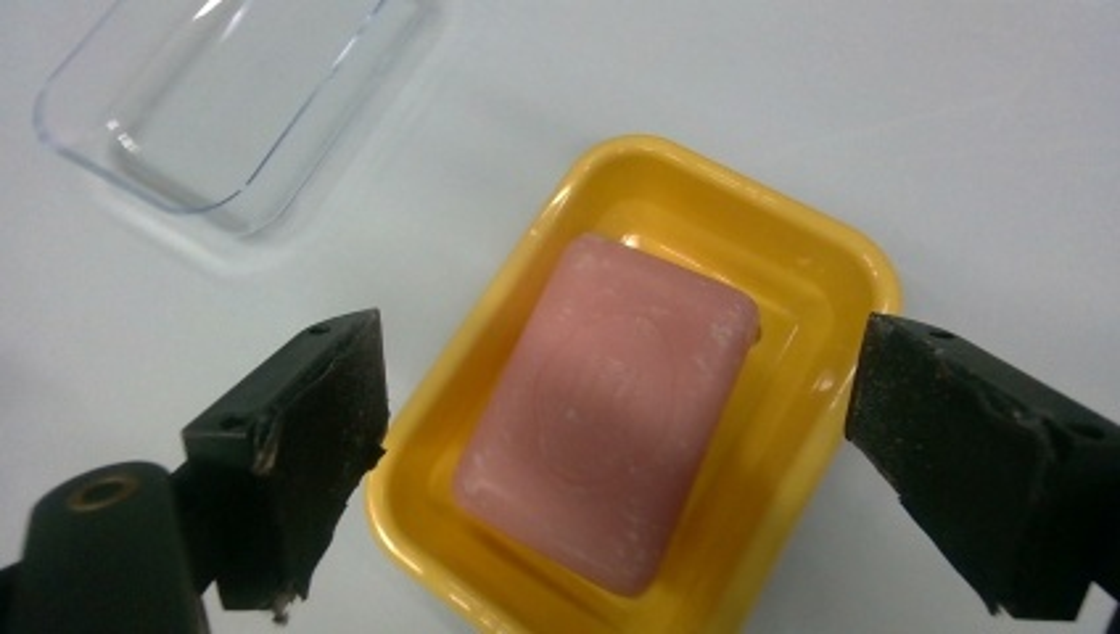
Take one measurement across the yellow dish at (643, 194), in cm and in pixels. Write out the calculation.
Physical size ≈ 9.3 cm
Opposite edges: (464, 322), (803, 501)
Size in pixels = √((803 − 464)² + (501 − 322)²) = 383 px
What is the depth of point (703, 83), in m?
0.205
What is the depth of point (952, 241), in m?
0.179
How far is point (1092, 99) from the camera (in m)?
0.188
